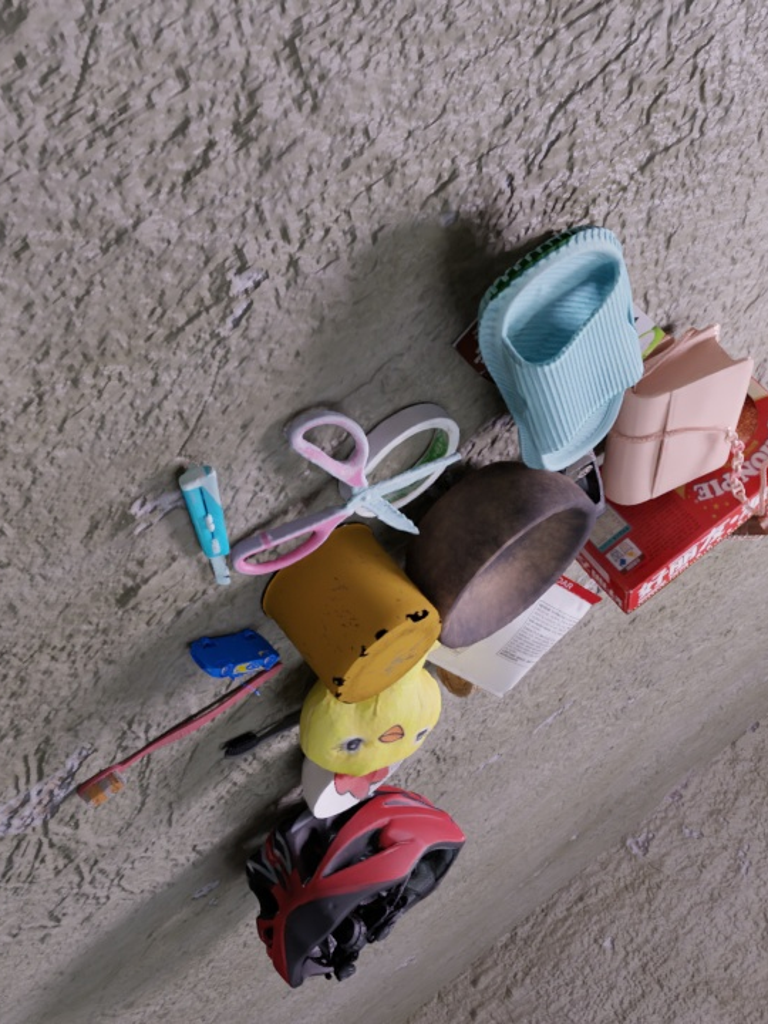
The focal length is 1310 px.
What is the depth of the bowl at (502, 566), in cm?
101.6
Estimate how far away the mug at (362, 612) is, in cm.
96.2
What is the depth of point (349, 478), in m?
0.852
